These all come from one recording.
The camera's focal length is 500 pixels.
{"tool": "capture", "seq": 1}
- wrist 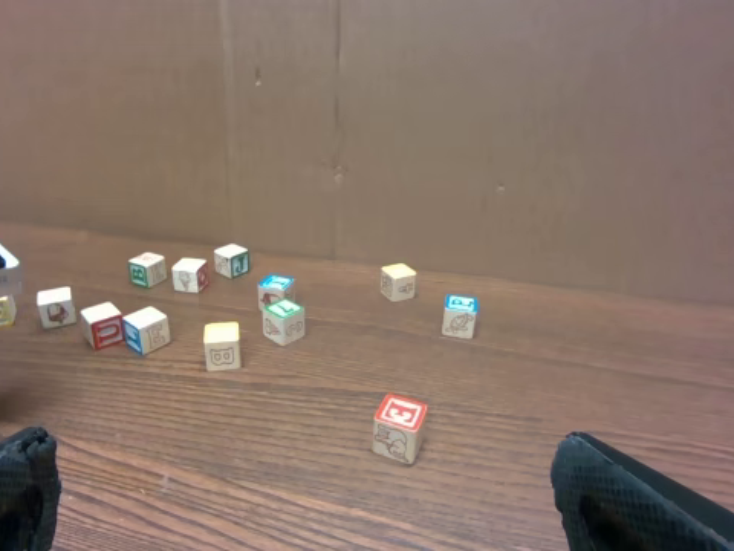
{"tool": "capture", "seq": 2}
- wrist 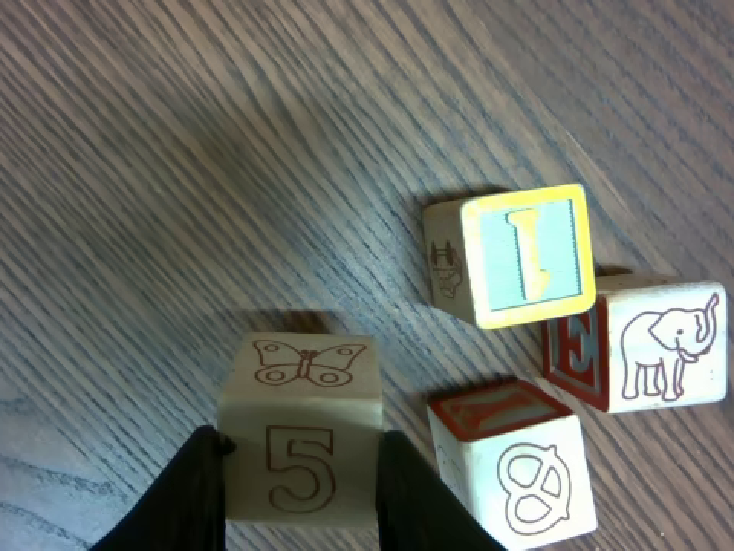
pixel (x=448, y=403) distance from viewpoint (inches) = 6
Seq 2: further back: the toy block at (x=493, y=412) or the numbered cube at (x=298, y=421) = toy block
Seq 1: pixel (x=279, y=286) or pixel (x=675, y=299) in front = pixel (x=279, y=286)
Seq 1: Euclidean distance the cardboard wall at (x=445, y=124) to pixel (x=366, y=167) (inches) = 4
